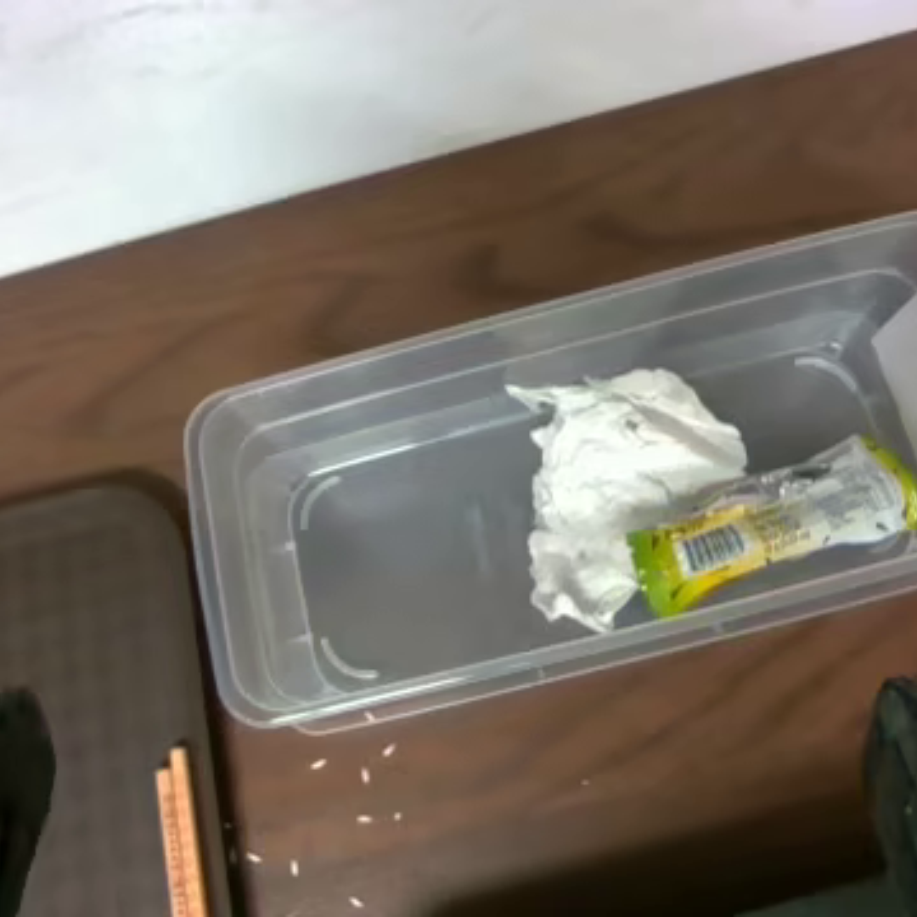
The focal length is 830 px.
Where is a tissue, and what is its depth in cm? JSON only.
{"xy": [602, 485], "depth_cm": 38.2}
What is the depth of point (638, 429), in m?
0.377
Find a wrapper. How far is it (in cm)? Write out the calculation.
Position in the image: (770, 520)
Opposite edges: (634, 572), (910, 474)
Span in pixels = sqrt((910 - 634)^2 + (572 - 474)^2) = 293 px
True span: about 13.4 cm
Depth = focal length * true span / span in pixels = 830 * 13.4 / 293 = 38.0 cm
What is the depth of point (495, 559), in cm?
39.8
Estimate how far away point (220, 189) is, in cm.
46.3
